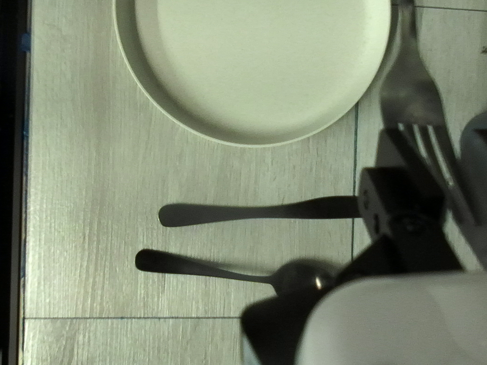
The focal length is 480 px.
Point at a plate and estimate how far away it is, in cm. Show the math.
Pixel: (252, 5)
Edges: (118, 35), (388, 35)
Size in pixels = 388 - 118 = 270 px
Real size ~ 24.7 cm
Distance from the camera = focal length * real size / size in pixels = 480 * 24.7 / 270 = 43.9 cm
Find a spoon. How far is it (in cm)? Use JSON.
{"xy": [297, 276], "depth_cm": 46.4}
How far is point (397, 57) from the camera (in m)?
0.47
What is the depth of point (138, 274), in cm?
45.2
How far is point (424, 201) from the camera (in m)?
0.12
